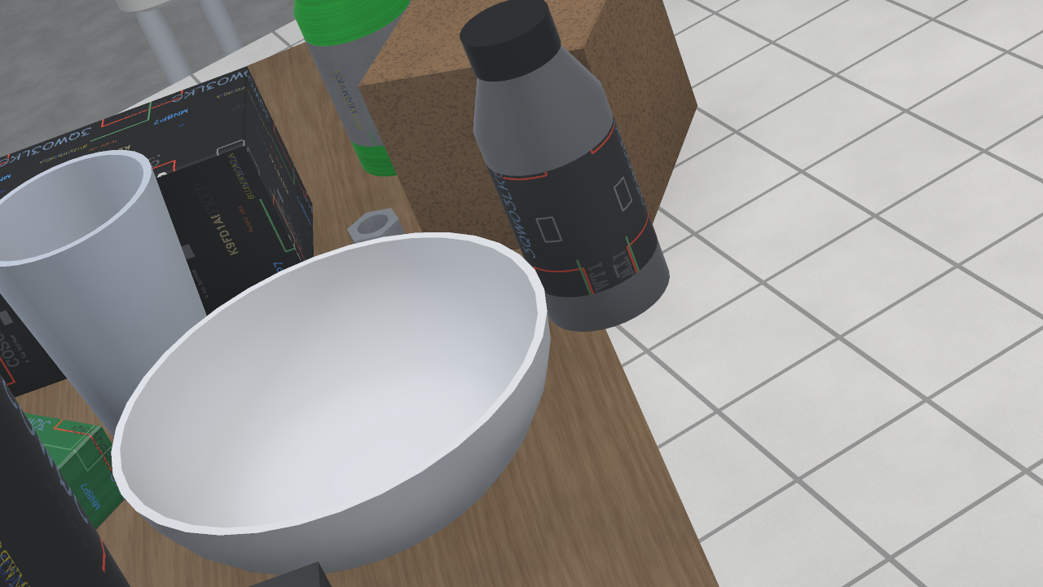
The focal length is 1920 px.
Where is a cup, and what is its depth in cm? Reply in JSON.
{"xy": [99, 277], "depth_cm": 64.4}
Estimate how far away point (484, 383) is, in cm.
63.1
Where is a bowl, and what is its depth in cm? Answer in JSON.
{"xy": [340, 404], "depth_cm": 65.4}
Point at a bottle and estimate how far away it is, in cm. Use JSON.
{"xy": [561, 170], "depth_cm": 61.8}
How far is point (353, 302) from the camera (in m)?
0.659
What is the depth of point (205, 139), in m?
0.717
